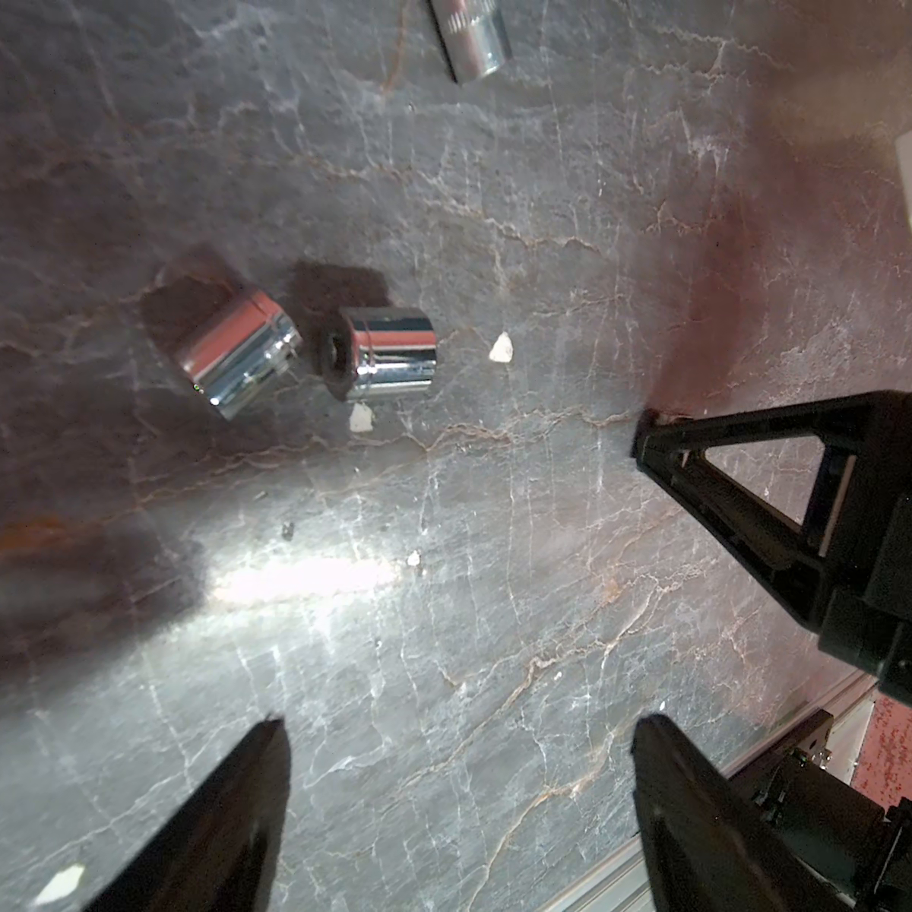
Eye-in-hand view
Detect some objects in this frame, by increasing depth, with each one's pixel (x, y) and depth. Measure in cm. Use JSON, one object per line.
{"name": "silver metal socket", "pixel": [251, 342], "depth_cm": 9.7}
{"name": "silver metal socket", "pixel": [367, 353], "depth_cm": 10.7}
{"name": "silver metal socket", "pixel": [474, 36], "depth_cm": 11.4}

